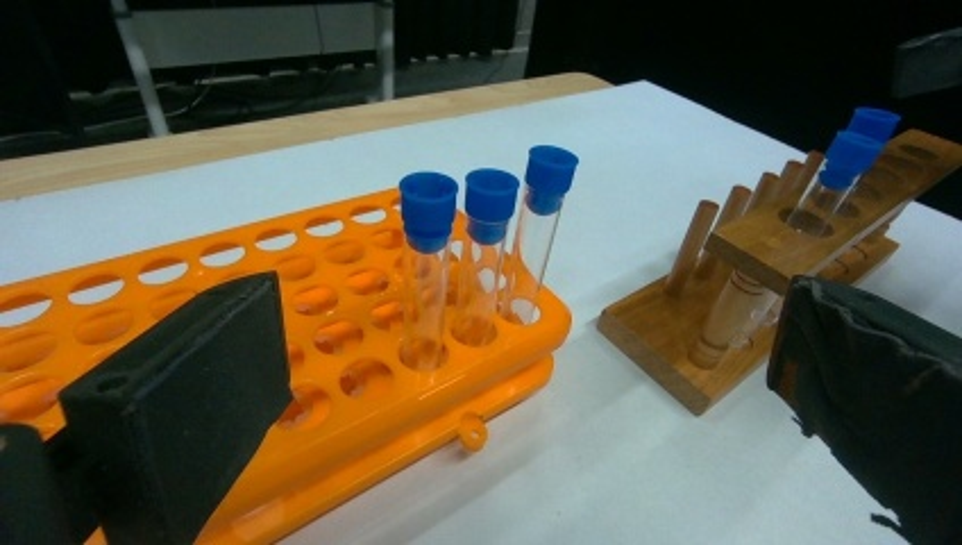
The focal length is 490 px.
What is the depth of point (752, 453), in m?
0.219
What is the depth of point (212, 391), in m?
0.069
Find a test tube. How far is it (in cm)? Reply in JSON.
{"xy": [429, 189], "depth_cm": 14.0}
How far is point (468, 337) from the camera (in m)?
0.185
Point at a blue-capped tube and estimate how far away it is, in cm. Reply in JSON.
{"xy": [493, 185], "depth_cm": 14.9}
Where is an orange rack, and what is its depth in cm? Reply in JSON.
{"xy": [375, 414], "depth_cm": 15.8}
